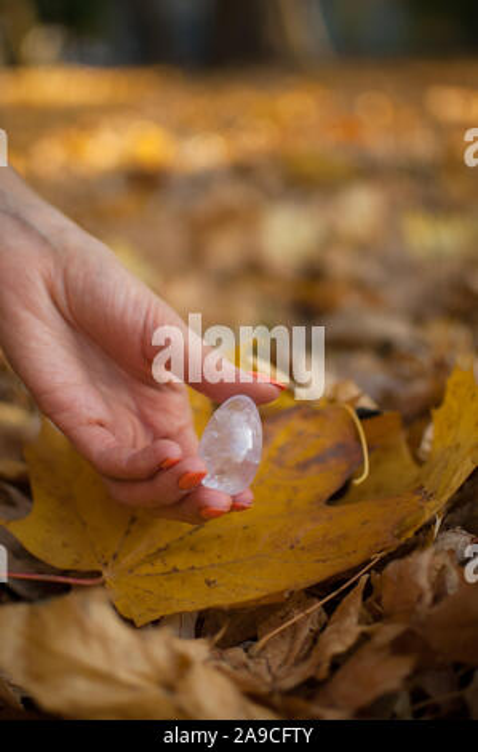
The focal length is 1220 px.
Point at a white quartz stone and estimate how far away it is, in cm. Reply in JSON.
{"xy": [232, 445], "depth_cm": 51.4}
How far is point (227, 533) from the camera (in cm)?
49.7
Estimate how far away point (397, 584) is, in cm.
44.6
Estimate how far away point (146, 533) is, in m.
0.512
